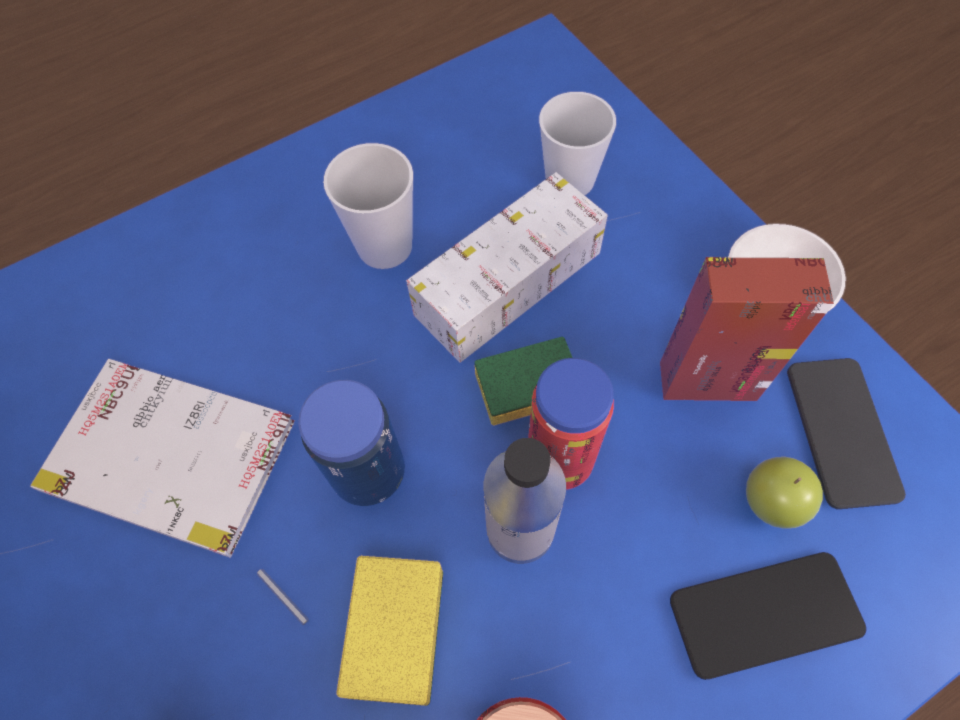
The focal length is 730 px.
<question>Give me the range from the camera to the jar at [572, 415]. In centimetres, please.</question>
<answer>52.5 cm</answer>
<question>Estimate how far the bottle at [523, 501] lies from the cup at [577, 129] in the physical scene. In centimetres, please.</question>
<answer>45.8 cm</answer>
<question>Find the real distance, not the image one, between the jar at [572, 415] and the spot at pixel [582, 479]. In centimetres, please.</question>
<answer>13.4 cm</answer>
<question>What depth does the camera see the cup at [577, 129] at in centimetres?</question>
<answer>78.7 cm</answer>
